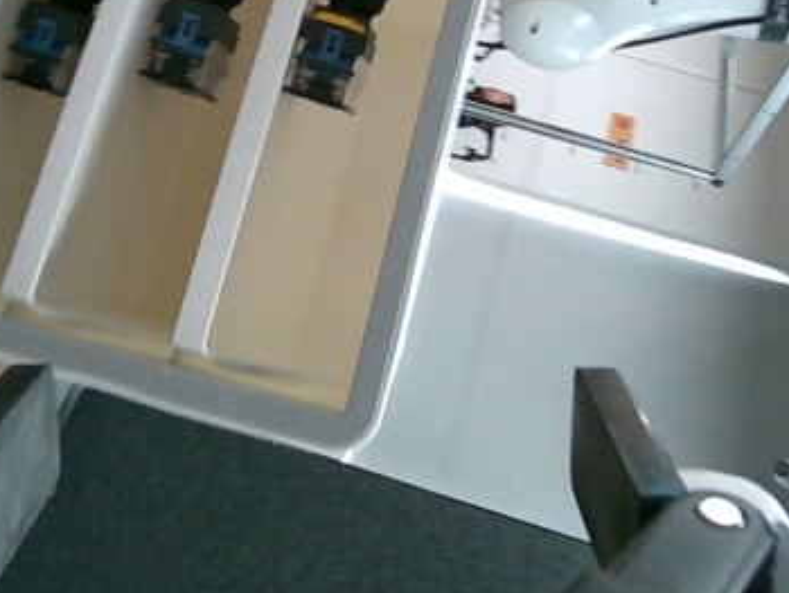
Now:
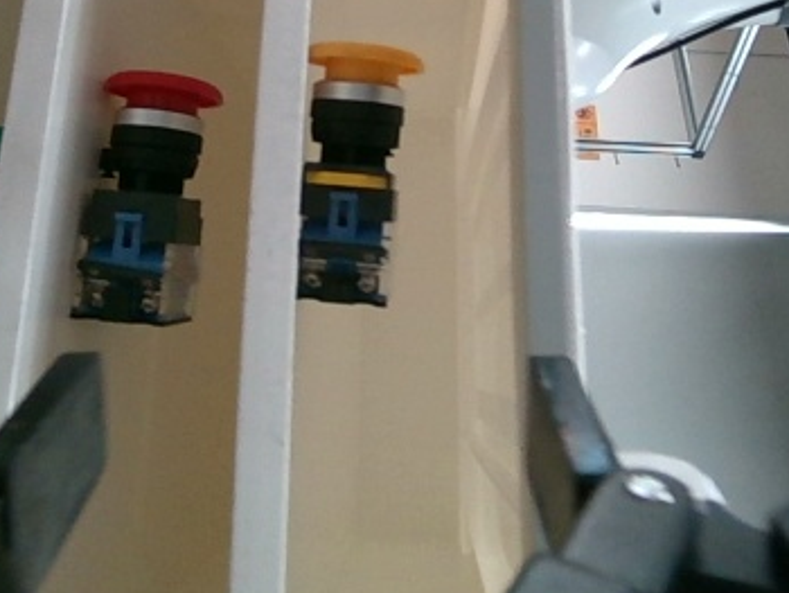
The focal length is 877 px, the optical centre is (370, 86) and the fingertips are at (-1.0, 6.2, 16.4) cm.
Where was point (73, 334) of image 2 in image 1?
[140, 89]
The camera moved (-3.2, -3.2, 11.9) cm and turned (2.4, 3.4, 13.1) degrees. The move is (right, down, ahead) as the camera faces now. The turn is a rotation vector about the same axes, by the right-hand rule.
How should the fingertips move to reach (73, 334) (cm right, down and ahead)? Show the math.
Same point in image 1: (140, 89)
Lens distortion: small
With the camera's turn undone = (140, 89) rotated by (-2.4, -3.4, -13.1) degrees = (94, 185)
Disparity in y = 185 - 334 = -149 px
Pixels from centre = 185 - 86 = 99 px
Depth = (focal length * move down - pixels from centre * move ahead) / disparity = (877 * (-3.2) - 99 * 11.9) / (-149) = (-2806.4 - 1178.1) / (-149) = -3984.5 / (-149) = 26.7 cm
Right of the camera = (x - centre x) * depth / focal length = (73 - 370) * 26.7 / 877 = -9.0 cm
Down from the camera = (y - centre y) * depth / focal length = (334 - 86) * 26.7 / 877 = 7.6 cm
Offset = (right, down, depth) - fingertips = (-9.0, 7.6, 26.7) - (-1.0, 6.2, 16.4) = (-8.0, 1.4, 10.3) cm
If I closed now, would that point be between the fingertips? no
